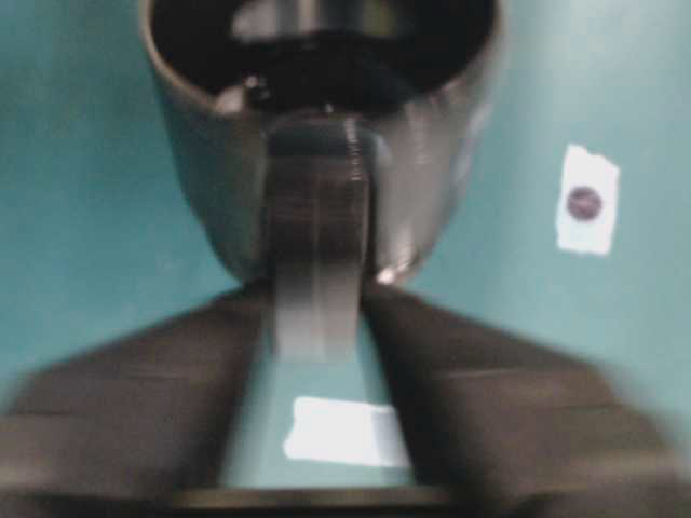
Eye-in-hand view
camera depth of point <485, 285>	210 millimeters
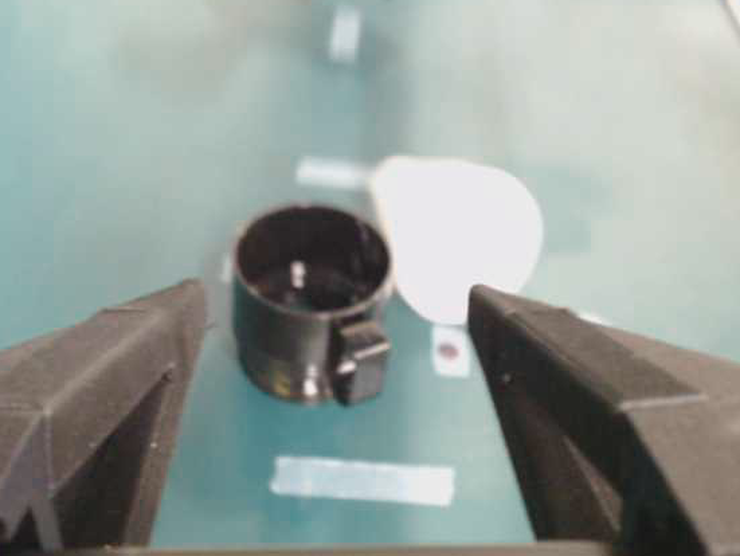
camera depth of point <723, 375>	92 millimeters
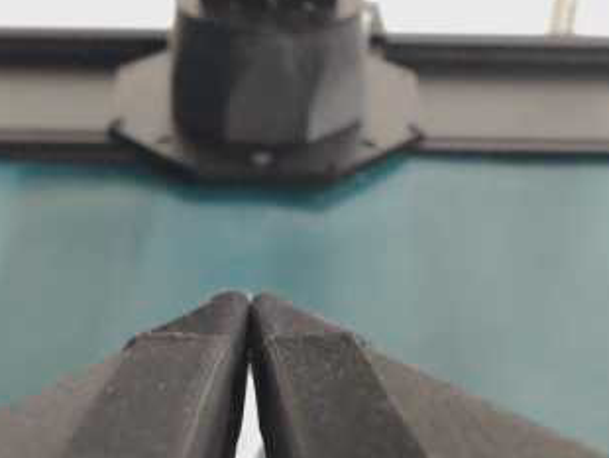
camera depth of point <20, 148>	864 millimeters
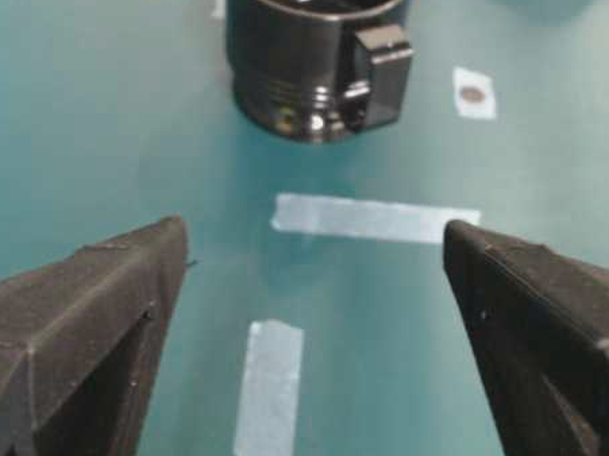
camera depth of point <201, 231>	319 millimeters
